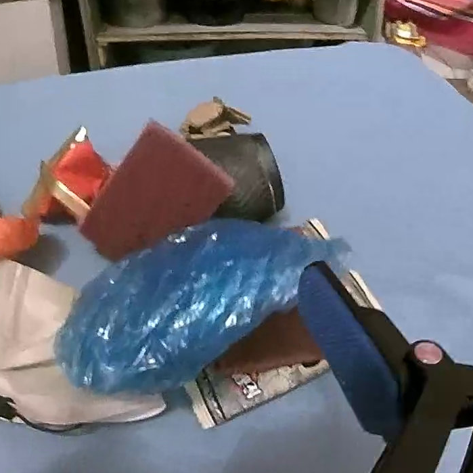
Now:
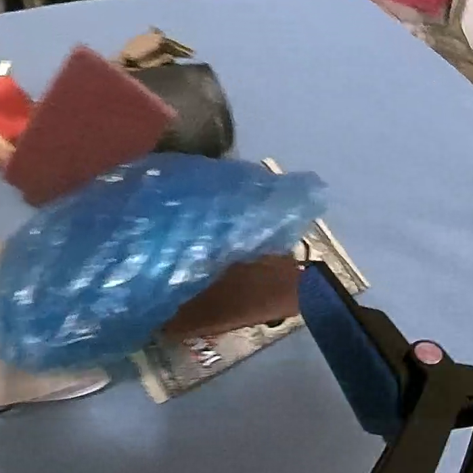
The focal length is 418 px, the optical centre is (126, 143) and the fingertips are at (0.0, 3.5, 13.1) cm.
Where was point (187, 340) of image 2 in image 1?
[234, 375]
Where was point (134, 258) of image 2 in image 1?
[196, 305]
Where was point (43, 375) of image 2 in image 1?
[112, 398]
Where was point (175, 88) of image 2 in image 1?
[233, 158]
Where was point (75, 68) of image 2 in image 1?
[147, 143]
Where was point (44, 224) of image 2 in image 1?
[118, 275]
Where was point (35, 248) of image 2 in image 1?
[110, 294]
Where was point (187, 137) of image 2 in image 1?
[243, 201]
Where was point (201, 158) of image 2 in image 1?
[254, 223]
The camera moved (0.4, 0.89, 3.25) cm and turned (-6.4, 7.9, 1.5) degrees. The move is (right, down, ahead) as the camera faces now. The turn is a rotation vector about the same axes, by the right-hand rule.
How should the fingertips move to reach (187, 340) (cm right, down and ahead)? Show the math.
Match in image 1: (234, 375)
Lens distortion: too large to triangulate
Depth by eye: about 15.9 cm
Right of the camera: about 2.5 cm
Down from the camera: about 8.2 cm
Offset = (right, down, depth) - fingertips = (2.5, 8.2, 15.9) - (0.0, 3.5, 13.1) = (2.5, 4.7, 2.8) cm
If I closed now, would that point be between the fingertips? no
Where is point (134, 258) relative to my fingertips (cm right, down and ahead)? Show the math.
Match in image 1: (196, 305)
Lens distortion: too large to triangulate
Depth by eye: about 11.8 cm
Right of the camera = (x - centre x) * depth / focal length = (134 - 126) * 11.8 / 418 = 0.2 cm
Down from the camera = (y - centre y) * depth / focal length = (258 - 143) * 11.8 / 418 = 3.2 cm
Offset = (right, down, depth) - fingertips = (0.2, 3.2, 11.8) - (0.0, 3.5, 13.1) = (0.2, -0.3, -1.3) cm
If I closed now, would that point be between the fingertips? yes
